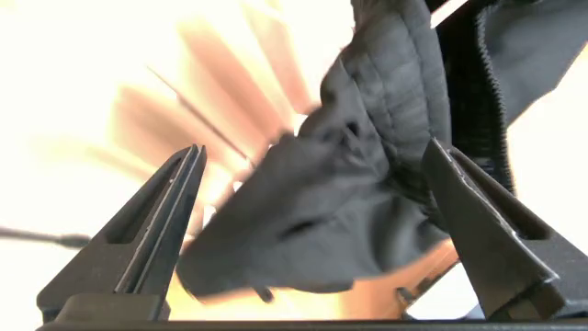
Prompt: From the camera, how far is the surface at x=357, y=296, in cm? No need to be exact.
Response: 115 cm or so.

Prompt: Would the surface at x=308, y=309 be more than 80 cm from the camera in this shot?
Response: yes

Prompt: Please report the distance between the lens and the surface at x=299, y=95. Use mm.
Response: About 1149 mm from the camera.

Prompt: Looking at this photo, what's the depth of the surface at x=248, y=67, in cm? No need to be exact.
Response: It's 87 cm away.

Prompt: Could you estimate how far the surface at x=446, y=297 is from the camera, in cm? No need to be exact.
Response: Approximately 87 cm.

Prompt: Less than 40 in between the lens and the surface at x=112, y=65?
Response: yes

